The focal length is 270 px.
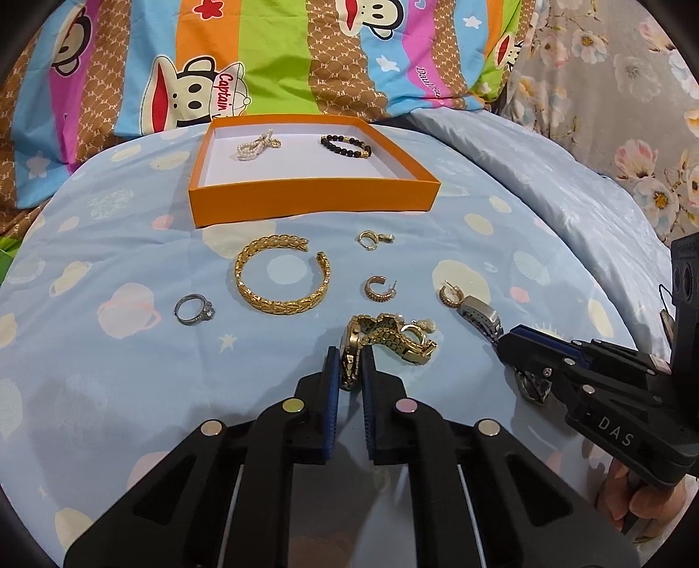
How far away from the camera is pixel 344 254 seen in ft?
0.590

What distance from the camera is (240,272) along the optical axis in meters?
0.152

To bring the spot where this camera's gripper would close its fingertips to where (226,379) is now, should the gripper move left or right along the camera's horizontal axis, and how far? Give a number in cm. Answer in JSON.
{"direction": "left", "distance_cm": 5.8}

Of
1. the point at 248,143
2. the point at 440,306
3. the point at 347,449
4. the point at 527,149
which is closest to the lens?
the point at 347,449

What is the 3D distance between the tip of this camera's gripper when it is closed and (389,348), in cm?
2.3

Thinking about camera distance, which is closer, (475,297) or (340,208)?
(475,297)

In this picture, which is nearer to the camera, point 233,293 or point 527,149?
point 233,293

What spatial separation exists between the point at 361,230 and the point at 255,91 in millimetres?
433

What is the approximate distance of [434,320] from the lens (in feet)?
0.515

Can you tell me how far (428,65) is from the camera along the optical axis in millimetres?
550

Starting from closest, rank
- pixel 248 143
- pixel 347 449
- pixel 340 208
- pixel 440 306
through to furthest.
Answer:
pixel 347 449, pixel 440 306, pixel 340 208, pixel 248 143

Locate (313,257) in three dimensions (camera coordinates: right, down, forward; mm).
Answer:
(-23, -17, 173)

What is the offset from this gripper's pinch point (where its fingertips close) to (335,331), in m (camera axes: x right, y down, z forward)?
(-0.007, -0.010, 0.010)

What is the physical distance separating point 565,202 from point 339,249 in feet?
1.314

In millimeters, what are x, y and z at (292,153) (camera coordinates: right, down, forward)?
(-65, -151, 280)

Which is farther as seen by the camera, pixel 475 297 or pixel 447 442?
pixel 475 297

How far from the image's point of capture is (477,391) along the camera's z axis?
0.424 ft

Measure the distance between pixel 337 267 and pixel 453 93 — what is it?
73.0cm

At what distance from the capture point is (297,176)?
9.58 inches

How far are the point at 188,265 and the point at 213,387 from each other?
0.274ft

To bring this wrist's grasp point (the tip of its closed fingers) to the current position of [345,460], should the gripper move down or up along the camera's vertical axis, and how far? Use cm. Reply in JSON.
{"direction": "down", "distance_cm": 4.1}

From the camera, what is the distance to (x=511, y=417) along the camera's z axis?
0.120 m

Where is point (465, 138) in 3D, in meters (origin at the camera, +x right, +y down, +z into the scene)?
(0.211, -0.263, 0.402)

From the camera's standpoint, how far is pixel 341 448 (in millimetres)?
101

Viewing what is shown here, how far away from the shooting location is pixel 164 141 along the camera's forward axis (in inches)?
10.66

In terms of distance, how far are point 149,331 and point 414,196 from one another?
0.733 feet

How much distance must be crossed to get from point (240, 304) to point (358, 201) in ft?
0.401
